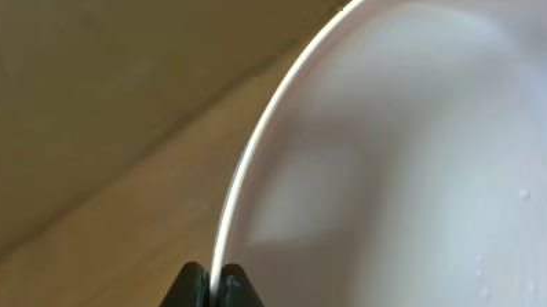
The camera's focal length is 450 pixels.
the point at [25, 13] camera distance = 44 cm
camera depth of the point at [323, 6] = 61 cm
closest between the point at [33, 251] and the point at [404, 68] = The point at [404, 68]
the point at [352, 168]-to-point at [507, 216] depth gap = 3 cm
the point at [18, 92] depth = 50 cm
